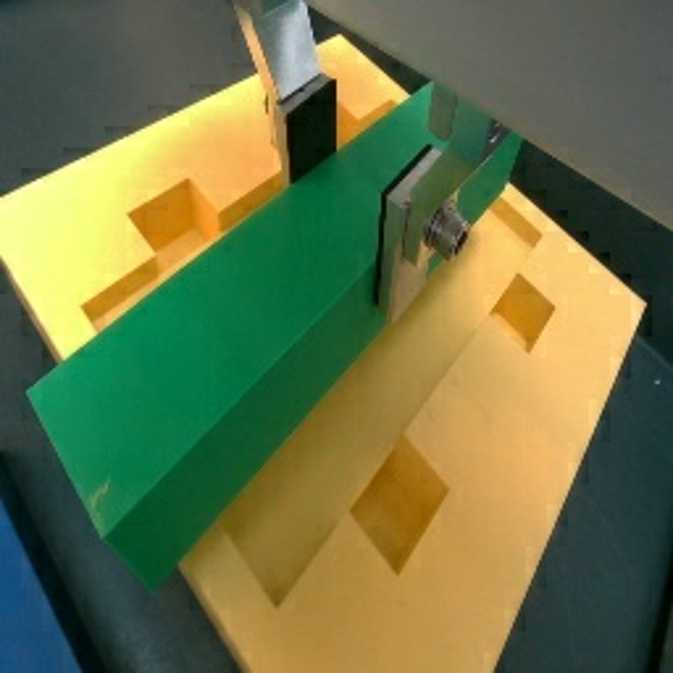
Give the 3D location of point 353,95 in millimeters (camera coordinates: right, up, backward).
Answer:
(15, 112, -255)

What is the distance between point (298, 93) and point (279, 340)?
64 millimetres

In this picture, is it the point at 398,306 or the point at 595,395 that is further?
the point at 595,395

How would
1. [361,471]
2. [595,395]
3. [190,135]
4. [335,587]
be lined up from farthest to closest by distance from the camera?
[190,135] > [595,395] > [361,471] > [335,587]

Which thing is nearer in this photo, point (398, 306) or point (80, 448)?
point (80, 448)

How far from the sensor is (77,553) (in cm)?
16.8

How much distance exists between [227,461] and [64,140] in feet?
0.82

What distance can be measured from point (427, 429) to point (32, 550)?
0.15m

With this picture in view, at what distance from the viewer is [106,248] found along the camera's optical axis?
0.17m

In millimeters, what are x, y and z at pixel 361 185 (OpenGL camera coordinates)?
(11, 39, -142)

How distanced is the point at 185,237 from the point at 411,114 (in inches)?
4.80

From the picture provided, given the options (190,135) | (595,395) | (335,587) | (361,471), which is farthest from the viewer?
(190,135)

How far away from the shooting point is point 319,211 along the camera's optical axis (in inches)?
5.29

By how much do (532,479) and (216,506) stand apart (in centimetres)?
12.0

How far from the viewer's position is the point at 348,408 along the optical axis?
0.17 meters

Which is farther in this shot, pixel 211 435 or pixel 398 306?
pixel 398 306

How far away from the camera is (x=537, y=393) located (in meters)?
0.18

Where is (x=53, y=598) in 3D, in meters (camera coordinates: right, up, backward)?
(-0.094, -0.067, -0.138)

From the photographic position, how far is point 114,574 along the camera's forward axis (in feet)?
0.55

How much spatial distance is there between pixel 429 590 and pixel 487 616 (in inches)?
0.79

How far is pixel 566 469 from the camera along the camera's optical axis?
0.16m

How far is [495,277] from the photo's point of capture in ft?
0.73

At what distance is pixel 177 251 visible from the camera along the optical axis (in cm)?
20.9
